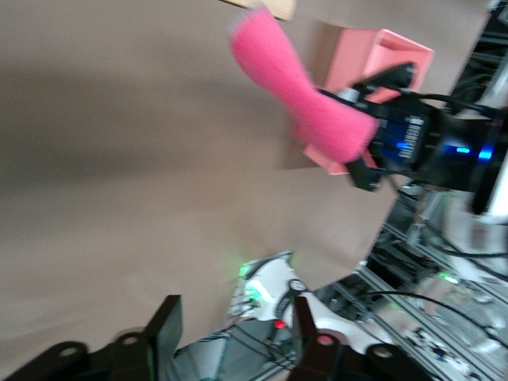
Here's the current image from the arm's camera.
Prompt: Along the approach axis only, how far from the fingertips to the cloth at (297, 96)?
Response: Around 74 mm forward.

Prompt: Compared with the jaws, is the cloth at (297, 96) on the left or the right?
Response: That's right.

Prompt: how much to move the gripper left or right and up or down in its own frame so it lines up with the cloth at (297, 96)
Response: It's 40 mm right and 128 mm up in the gripper's frame.

